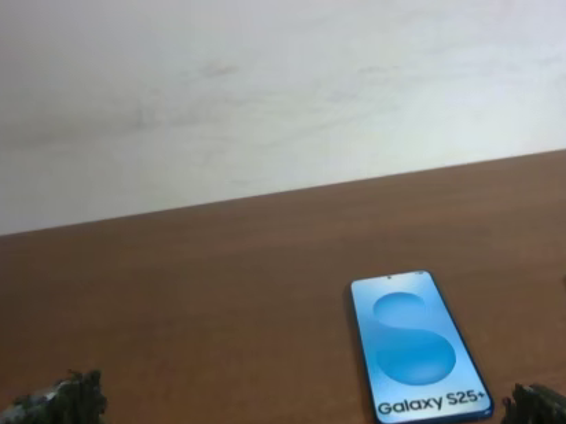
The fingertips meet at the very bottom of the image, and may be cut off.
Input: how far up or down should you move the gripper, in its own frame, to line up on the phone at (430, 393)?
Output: 0.144 m down
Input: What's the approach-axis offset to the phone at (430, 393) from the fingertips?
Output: Around 0.152 m
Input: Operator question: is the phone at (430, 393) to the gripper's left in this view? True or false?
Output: False
